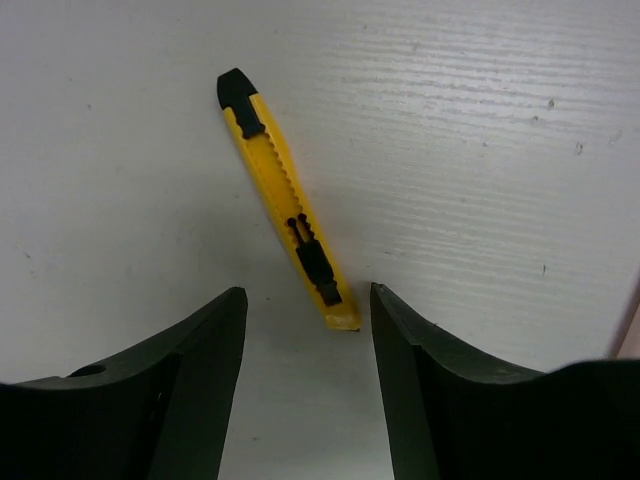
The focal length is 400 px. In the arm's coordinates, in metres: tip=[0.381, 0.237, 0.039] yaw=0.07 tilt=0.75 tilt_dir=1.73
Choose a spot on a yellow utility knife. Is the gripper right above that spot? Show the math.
Yellow utility knife: pixel (258, 137)
Where the gripper would land: (308, 292)
Offset right in the image ≈ -0.017 m
Offset up in the image ≈ 0.058 m
Image right, in the arm's axes = (cos(yaw), sin(yaw)) = (cos(0.07), sin(0.07)) = (0.998, 0.070)
Image up, in the arm's axes = (-sin(yaw), cos(yaw)) = (-0.070, 0.998)
Move = offset right * image right + offset up * image up = -0.017 * (0.998, 0.070) + 0.058 * (-0.070, 0.998) = (-0.021, 0.057) m
Goal = tip + move = (0.381, 0.237) + (-0.021, 0.057) = (0.360, 0.294) m
Distance to move = sqrt((-0.021)^2 + 0.057^2) = 0.061 m
Lined up (within 0.02 m)? 0.061 >= 0.02, so no
